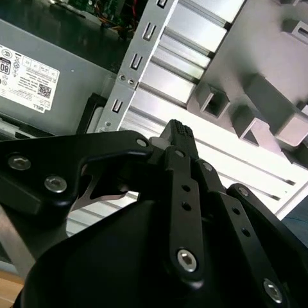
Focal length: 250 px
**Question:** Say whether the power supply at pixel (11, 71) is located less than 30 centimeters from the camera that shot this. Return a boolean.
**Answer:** true

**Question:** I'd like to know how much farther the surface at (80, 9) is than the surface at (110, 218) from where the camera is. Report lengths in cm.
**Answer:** Around 22.7 centimeters, I think.

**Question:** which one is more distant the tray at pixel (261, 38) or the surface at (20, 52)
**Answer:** The tray at pixel (261, 38), it's more distant.

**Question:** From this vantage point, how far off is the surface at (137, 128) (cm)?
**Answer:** Around 40.3 centimeters.

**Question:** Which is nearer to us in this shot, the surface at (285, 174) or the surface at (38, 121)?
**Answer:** The surface at (38, 121) is closer.

